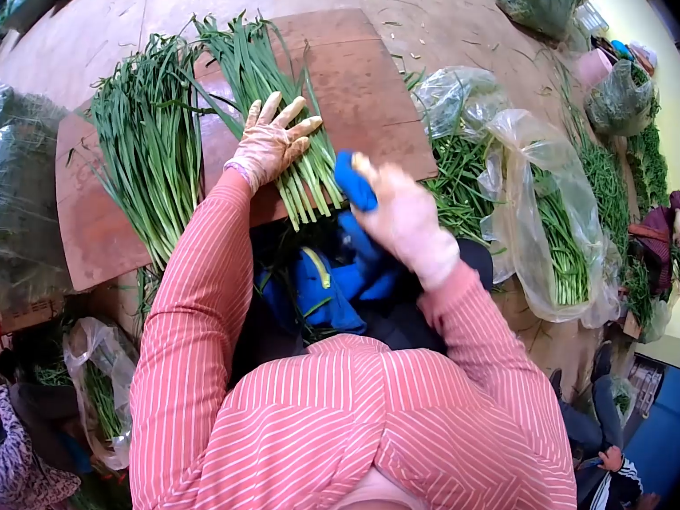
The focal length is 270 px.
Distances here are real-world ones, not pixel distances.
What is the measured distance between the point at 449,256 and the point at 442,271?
0.019 m

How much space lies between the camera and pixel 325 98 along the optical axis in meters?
0.421

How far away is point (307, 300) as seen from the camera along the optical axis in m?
0.533

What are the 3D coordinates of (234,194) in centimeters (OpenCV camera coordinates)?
(-13.3, -7.7, 32.1)

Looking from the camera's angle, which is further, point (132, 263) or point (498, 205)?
point (498, 205)

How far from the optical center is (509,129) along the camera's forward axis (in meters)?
0.475

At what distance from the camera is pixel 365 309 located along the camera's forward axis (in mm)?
535

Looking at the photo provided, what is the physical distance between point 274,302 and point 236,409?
369mm

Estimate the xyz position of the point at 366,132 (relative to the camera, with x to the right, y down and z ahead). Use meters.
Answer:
(0.048, -0.213, 0.440)

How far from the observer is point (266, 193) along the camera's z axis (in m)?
0.423

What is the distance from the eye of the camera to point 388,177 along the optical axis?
31.1 centimetres

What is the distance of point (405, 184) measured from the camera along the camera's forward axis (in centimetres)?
30.8

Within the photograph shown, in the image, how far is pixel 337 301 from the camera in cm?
52.2

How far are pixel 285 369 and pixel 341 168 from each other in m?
0.248

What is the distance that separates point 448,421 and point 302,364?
0.146 meters

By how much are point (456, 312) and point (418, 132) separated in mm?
332

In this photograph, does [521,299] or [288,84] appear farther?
[521,299]

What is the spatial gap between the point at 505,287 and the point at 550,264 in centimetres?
30.0

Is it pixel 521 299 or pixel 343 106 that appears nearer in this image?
pixel 343 106

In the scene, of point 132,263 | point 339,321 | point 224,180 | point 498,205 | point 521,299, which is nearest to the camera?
point 224,180

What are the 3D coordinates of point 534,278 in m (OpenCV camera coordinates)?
(0.562, 0.066, 0.636)

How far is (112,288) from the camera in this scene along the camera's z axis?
686 mm

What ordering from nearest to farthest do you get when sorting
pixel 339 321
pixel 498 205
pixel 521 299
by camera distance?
pixel 339 321, pixel 498 205, pixel 521 299
